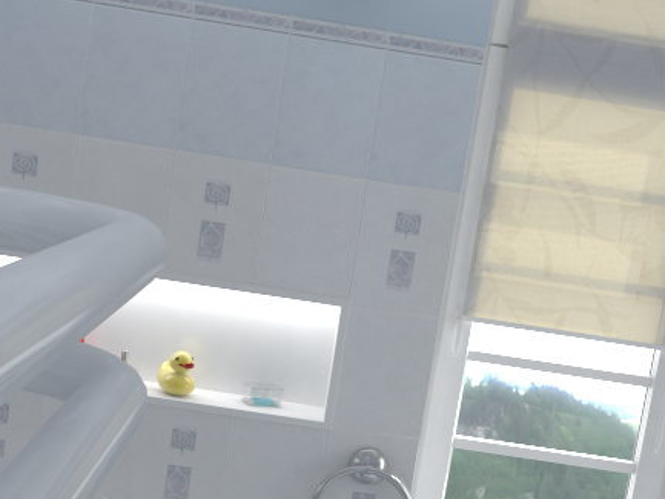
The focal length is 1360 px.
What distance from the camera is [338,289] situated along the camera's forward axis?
3617 mm

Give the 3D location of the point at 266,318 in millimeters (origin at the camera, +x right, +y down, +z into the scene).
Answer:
(-185, 194, 3815)

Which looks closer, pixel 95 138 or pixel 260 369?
pixel 95 138

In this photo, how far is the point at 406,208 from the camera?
11.8 feet

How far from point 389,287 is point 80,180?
0.86m

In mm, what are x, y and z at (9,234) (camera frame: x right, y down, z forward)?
(-92, -4, 389)

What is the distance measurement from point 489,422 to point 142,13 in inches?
57.9

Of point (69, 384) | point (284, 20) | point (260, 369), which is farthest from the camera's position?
point (260, 369)

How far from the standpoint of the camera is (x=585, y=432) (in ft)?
12.7

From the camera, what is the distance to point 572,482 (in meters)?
3.87

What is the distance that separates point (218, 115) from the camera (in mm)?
3580

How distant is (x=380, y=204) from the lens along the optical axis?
11.8 feet

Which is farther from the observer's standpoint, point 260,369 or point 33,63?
point 260,369

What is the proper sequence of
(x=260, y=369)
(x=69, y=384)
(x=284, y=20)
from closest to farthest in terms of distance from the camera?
(x=69, y=384), (x=284, y=20), (x=260, y=369)

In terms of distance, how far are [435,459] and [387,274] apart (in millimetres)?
600

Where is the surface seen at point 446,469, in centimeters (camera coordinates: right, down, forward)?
(32, 63, 385)

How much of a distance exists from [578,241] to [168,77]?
3.94ft

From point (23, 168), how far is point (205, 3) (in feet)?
2.08

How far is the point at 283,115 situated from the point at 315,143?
0.36 ft

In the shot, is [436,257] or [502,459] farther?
[502,459]

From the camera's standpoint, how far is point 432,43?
11.7 ft

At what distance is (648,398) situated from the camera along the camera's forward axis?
384 cm

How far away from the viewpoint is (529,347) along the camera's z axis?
12.6ft
